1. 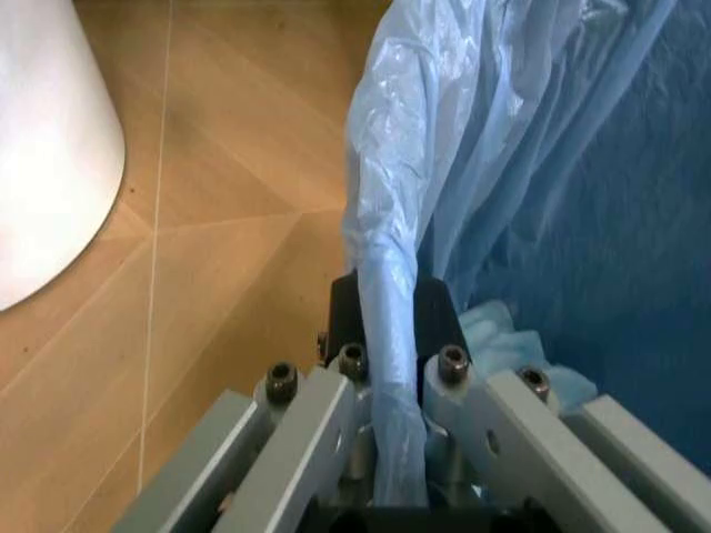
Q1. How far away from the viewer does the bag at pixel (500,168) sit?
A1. 7.4 inches.

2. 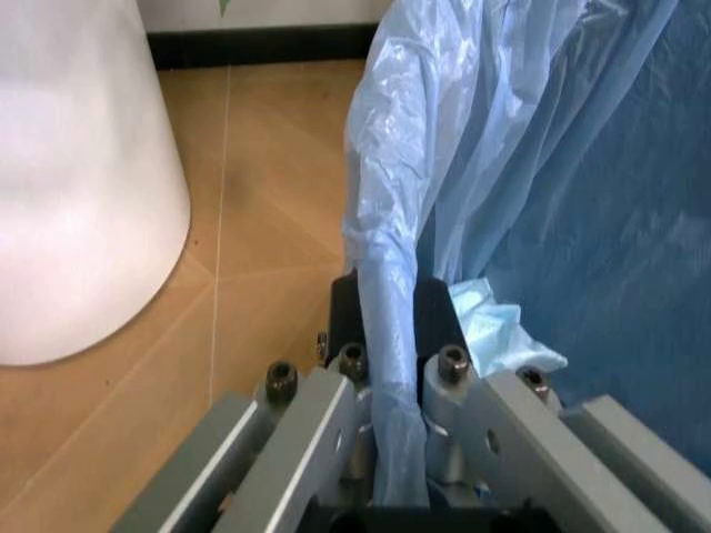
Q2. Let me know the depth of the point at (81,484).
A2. 15.8 inches.

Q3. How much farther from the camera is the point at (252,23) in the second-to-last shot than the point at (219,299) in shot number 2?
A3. 6.1 inches.

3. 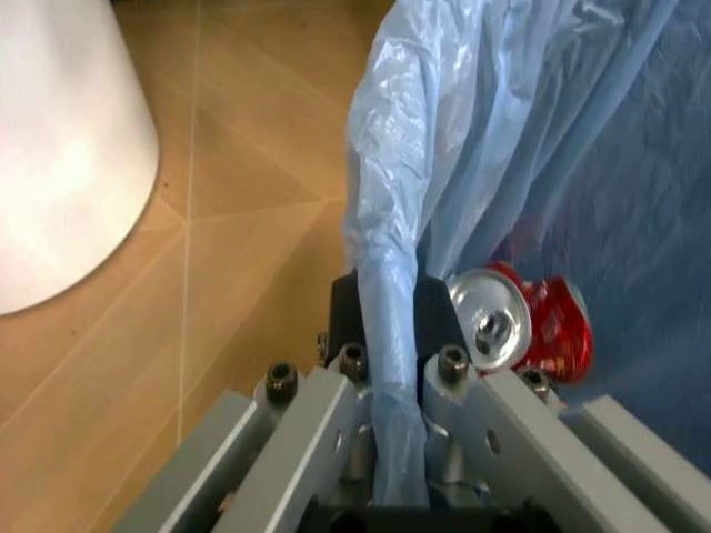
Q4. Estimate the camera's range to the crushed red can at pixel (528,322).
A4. 8.1 inches.

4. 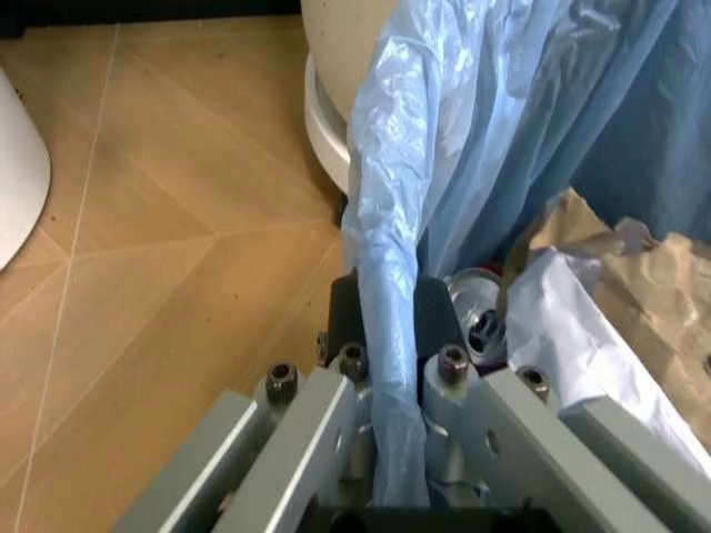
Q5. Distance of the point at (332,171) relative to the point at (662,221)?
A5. 15.3 inches.

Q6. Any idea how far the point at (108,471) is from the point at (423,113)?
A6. 17.5 inches.

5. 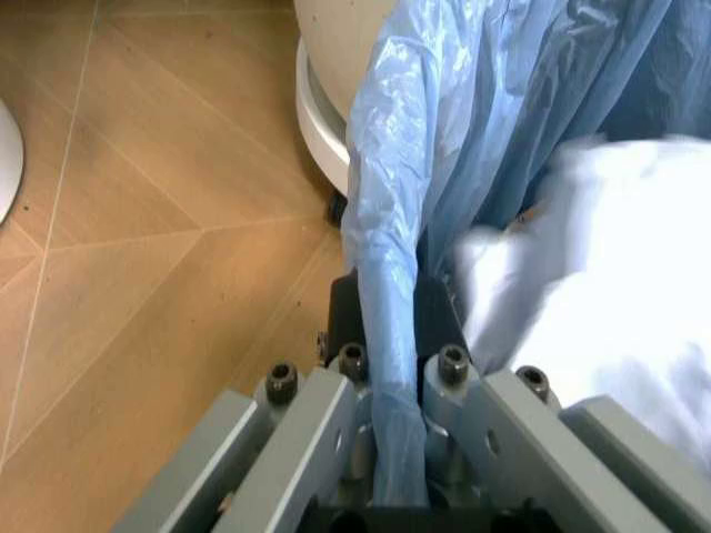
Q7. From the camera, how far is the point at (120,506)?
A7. 14.2 inches.

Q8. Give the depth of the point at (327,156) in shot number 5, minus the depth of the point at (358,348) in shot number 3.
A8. 14.4 inches.

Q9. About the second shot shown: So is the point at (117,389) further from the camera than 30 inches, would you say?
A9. No.

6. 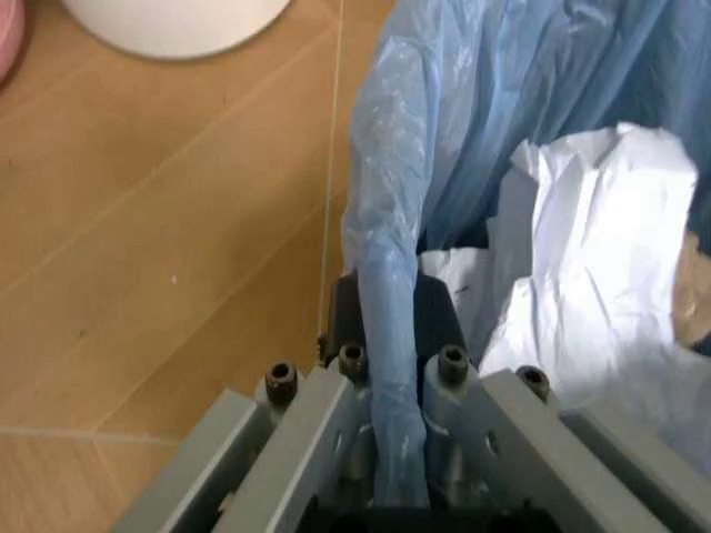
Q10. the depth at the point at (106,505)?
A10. 12.3 inches.

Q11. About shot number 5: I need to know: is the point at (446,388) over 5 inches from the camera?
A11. No.

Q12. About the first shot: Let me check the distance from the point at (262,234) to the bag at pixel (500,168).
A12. 14.7 inches.

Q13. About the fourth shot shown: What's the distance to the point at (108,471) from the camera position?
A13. 15.3 inches.

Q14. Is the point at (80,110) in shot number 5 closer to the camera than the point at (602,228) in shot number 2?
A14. No.

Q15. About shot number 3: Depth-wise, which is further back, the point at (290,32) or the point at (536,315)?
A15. The point at (290,32).

